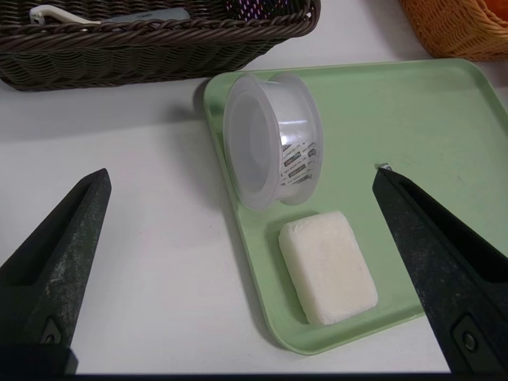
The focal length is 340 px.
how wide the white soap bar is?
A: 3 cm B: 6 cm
B
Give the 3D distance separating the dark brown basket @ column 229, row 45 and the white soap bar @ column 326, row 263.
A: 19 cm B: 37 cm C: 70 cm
A
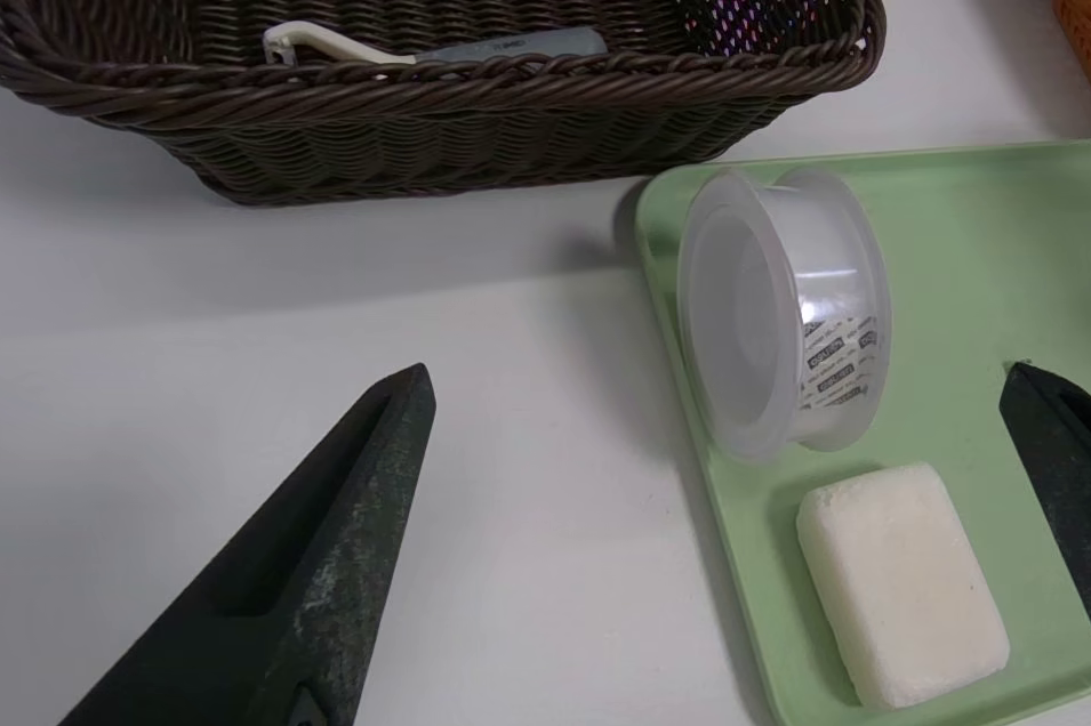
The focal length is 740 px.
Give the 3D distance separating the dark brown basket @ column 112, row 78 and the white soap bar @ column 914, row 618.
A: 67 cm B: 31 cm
B
